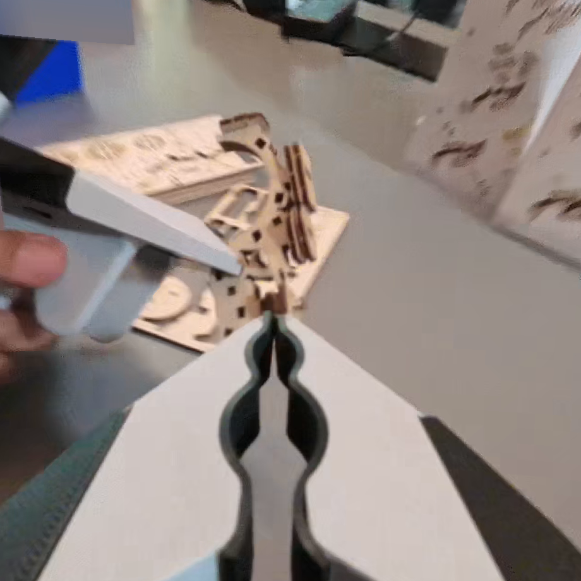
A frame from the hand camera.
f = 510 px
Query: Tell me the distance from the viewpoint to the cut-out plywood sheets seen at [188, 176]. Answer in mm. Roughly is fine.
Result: 393
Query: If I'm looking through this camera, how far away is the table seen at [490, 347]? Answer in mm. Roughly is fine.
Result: 299
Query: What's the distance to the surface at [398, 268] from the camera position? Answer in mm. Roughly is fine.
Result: 349
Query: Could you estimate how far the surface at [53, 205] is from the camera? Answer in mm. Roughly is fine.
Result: 180
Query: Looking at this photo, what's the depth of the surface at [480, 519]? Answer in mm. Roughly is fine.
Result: 71
